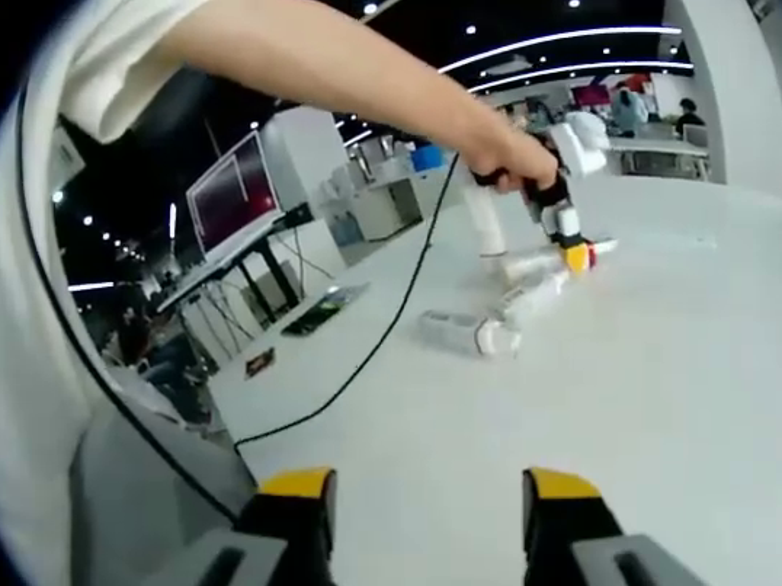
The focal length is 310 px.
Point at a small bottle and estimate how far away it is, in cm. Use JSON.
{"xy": [480, 336], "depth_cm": 28.9}
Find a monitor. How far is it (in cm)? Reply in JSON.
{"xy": [231, 199], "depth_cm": 63.1}
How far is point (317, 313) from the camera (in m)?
0.533
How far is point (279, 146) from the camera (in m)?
3.569
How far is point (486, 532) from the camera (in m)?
0.158
